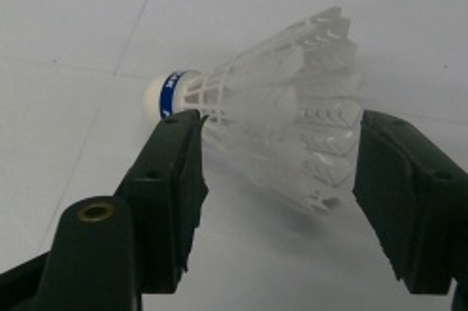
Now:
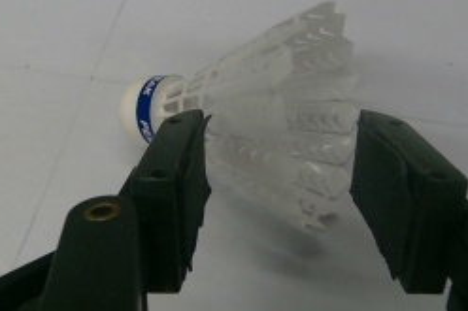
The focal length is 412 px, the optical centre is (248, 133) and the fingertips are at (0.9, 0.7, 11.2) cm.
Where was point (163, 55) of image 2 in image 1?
[181, 53]
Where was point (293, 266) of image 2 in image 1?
[299, 245]
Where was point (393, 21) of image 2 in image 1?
[394, 26]
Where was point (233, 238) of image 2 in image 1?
[242, 218]
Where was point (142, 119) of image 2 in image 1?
[165, 110]
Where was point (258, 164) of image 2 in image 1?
[268, 153]
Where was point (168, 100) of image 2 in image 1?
[189, 93]
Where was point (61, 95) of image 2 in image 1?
[86, 88]
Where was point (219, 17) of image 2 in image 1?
[235, 19]
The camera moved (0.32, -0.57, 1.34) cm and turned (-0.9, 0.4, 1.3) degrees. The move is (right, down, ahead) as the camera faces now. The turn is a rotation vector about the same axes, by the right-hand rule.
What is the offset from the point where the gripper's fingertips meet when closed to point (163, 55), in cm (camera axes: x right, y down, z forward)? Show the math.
In image 1: (181, 53)
Lens distortion: small
With the camera's turn undone = (181, 53) rotated by (0.9, -0.4, -1.3) degrees = (176, 48)
Parallax in x = 176 − 163 = 13 px
Pixels from centre = 176 − 248 = -72 px
Depth = (focal length × move right − pixels from centre × move ahead) / parallax = (412 × 0.32 − (-72) × 1.34) / 13 = (131.84 − (-96.48)) / 13 = 228.32 / 13 = 17.6 cm
Right of the camera = (x − centre x) × depth / focal length = (163 − 248) × 17.6 / 412 = -3.6 cm
Down from the camera = (y − centre y) × depth / focal length = (55 − 133) × 17.6 / 412 = -3.3 cm
From the fingertips = (right, down, depth) − fingertips = (-3.6, -3.3, 17.6) − (0.9, 0.7, 11.2) = (-4.5, -4.0, 6.4) cm
Between the fingers? no
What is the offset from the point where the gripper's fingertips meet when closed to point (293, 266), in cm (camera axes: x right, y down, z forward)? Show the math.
In image 1: (299, 245)
Lens distortion: small
With the camera's turn undone = (299, 245) rotated by (0.9, -0.4, -1.3) degrees = (298, 237)
Parallax in y = 237 − 266 = -29 px
Pixels from centre = 237 − 133 = 104 px
Depth = (focal length × move down − pixels from centre × move ahead) / parallax = (412 × (-0.57) − 104 × 1.34) / (-29) = (-234.84 − 139.36) / (-29) = -374.2 / (-29) = 12.9 cm
Right of the camera = (x − centre x) × depth / focal length = (293 − 248) × 12.9 / 412 = 1.4 cm
Down from the camera = (y − centre y) × depth / focal length = (266 − 133) × 12.9 / 412 = 4.2 cm
From the fingertips = (right, down, depth) − fingertips = (1.4, 4.2, 12.9) − (0.9, 0.7, 11.2) = (0.5, 3.5, 1.7) cm
Between the fingers? no
